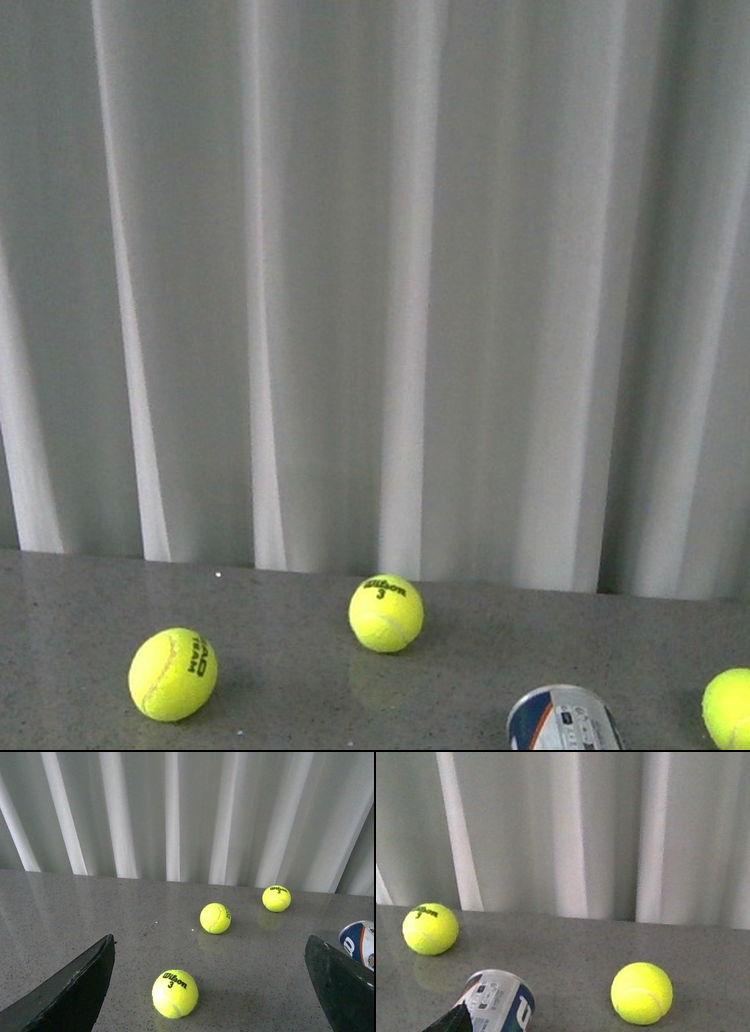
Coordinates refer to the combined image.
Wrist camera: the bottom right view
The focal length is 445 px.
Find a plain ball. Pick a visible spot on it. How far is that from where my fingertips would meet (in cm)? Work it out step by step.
Where the fingertips would meet: pixel (648, 1020), depth: about 10.0 cm
Plain ball: pixel (641, 992), depth: about 45.5 cm
Forward = object depth - fingertip depth = 45.5 - 10.0 = 35.5 cm
Right of the fingertips: about 2.1 cm
Down from the fingertips: about 5.1 cm
Distance = sqrt(forward^2 + right^2 + down^2) = sqrt(35.5^2 + 2.1^2 + 5.1^2) = 35.9 cm
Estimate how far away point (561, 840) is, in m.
0.633
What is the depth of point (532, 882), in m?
0.699
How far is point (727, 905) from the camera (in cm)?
69.0
